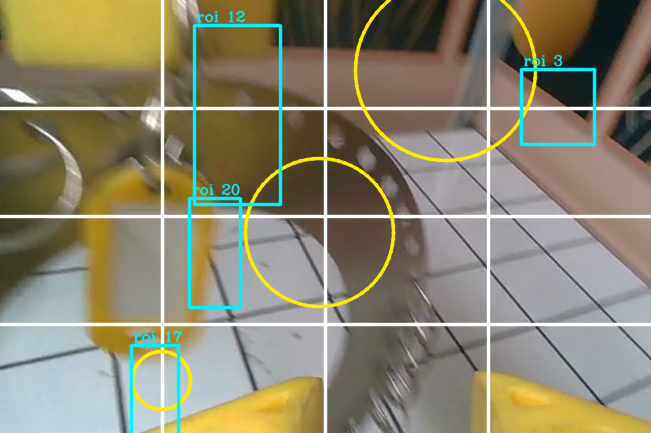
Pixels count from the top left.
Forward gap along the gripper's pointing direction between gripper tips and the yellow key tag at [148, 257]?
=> 0.5 in
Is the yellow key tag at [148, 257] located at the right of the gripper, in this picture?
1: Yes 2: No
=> 2
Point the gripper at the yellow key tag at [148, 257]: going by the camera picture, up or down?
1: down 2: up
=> 2
